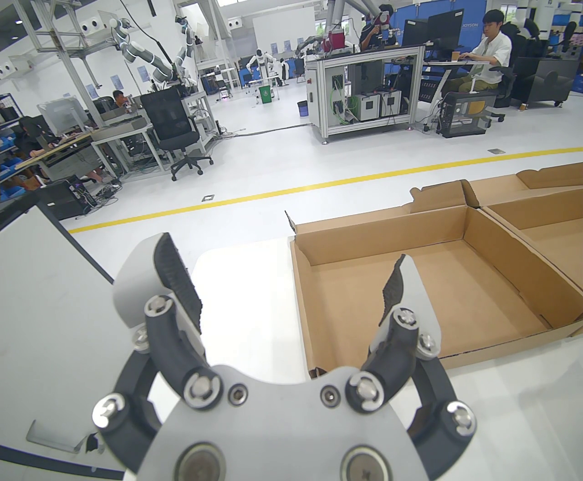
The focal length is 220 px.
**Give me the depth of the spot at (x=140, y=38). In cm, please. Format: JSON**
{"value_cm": 284.9}

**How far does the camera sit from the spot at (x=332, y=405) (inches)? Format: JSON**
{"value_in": 2.3}

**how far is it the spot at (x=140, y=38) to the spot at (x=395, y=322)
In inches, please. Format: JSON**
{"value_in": 180.0}

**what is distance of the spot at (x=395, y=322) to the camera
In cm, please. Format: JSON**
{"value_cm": 7.8}

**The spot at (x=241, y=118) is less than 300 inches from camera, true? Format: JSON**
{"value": true}

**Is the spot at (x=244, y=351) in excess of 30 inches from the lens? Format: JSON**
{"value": false}

